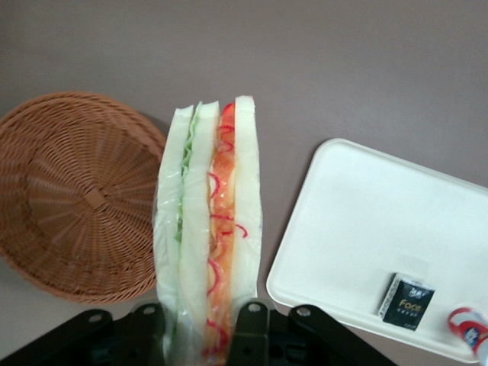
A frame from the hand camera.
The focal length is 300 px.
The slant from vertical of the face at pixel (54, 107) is 32°.
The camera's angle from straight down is 11°.
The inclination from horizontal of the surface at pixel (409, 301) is 4°.
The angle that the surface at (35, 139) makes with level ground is 51°.
